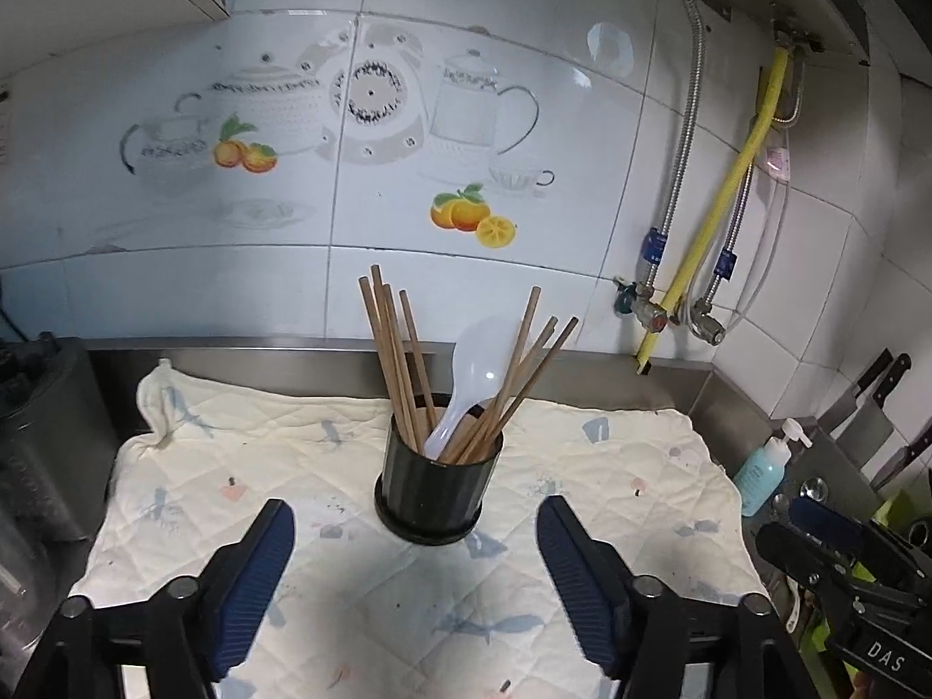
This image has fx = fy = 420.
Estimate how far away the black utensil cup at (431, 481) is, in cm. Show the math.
True span ~ 9.5 cm
Opposite edges: (382, 470), (482, 494)
Span in the image = sqrt((482 - 382)**2 + (494 - 470)**2) = 103 px
Depth = focal length * true span / span in the image = 420 * 9.5 / 103 = 38.7 cm
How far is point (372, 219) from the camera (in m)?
0.40
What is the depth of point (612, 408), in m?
0.59
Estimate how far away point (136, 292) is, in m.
0.38
